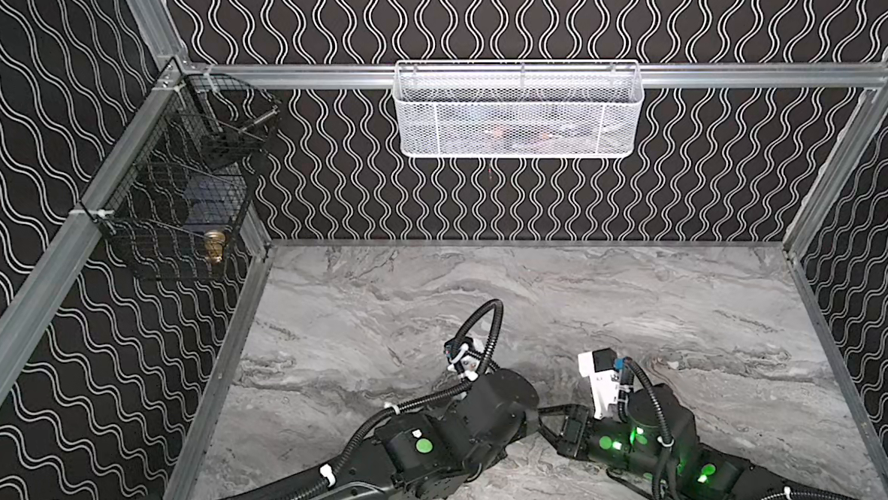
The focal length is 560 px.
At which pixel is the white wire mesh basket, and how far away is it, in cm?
(565, 115), 96.2 cm
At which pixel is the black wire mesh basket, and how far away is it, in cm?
(177, 207), 94.8 cm
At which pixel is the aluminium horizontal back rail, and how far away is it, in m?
(194, 76), 0.926 m
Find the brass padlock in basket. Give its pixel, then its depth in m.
(214, 239), 0.820 m
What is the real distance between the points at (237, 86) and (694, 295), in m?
0.926
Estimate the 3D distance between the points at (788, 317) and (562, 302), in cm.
44.5
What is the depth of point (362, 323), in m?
1.095
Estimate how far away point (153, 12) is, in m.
0.846
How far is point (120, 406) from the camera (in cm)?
81.1
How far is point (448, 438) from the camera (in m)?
0.576
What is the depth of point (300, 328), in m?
1.083
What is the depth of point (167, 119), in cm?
85.9
